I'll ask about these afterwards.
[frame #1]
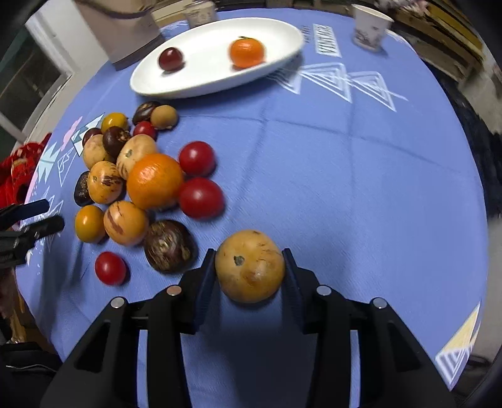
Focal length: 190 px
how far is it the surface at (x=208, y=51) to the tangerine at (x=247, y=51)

Around 4.7 inches.

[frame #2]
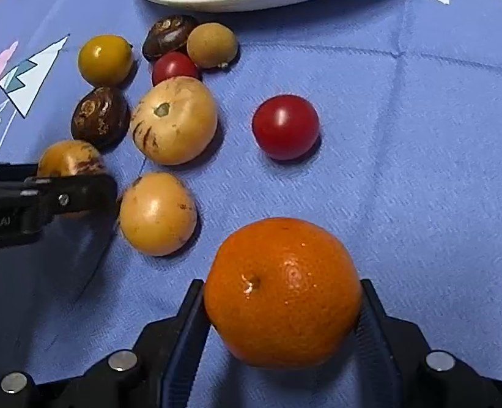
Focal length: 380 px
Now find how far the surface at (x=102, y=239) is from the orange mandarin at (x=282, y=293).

Around 5.6 inches.

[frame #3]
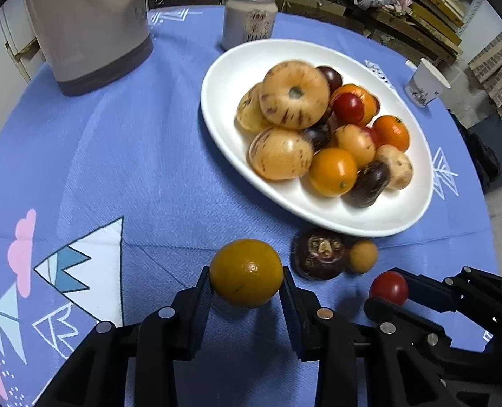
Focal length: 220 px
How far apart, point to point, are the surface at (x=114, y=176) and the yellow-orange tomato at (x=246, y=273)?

Around 5.6 inches.

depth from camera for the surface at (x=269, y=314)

Around 5.4 inches.

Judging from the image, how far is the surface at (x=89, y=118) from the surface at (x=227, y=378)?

Around 11.1 inches.

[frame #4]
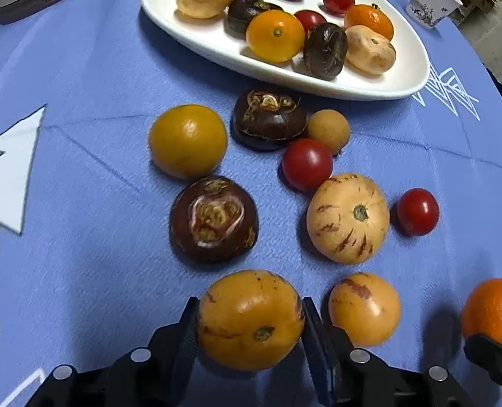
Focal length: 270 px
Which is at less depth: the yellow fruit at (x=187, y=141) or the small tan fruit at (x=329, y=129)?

The yellow fruit.

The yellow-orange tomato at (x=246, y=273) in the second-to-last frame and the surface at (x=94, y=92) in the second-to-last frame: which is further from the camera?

The surface at (x=94, y=92) in the second-to-last frame.

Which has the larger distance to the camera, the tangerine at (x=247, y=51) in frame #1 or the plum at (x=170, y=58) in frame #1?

The plum.

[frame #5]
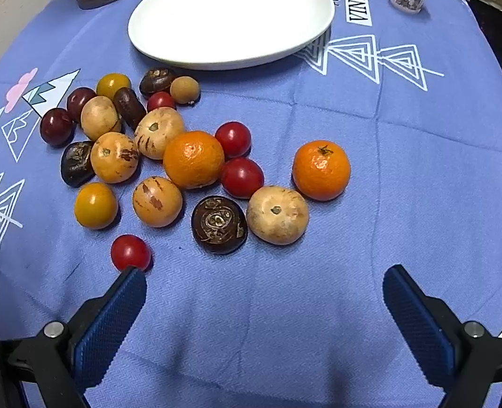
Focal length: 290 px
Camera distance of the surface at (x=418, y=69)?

Around 10.9 inches.

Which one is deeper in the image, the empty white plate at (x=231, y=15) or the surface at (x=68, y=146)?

The empty white plate at (x=231, y=15).

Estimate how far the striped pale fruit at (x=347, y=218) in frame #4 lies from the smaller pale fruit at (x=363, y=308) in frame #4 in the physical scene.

Around 1.7 inches.

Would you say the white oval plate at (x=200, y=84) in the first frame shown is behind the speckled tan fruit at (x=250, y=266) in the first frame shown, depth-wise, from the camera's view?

Yes.

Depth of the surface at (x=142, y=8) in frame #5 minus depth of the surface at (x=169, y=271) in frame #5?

Around 3.5 inches.

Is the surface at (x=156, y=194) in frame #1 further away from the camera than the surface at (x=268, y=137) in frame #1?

No.

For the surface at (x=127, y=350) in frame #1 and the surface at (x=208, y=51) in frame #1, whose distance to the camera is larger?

The surface at (x=208, y=51) in frame #1.

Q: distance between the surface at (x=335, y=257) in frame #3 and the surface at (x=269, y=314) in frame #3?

Around 2.4 inches.

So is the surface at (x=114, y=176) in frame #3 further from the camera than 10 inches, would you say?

No.

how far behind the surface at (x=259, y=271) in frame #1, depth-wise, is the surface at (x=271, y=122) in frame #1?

Around 2.9 inches.

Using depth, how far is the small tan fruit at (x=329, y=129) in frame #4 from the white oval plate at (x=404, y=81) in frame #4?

Around 4.2 inches.

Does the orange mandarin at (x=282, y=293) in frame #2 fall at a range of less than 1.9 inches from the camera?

No.

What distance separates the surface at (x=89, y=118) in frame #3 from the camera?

Around 7.0 inches.

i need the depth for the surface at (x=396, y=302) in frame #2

Around 5.6 inches.

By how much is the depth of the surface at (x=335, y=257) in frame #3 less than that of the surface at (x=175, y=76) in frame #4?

1.0 inches.

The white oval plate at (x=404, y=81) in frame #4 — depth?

Around 7.1 inches.

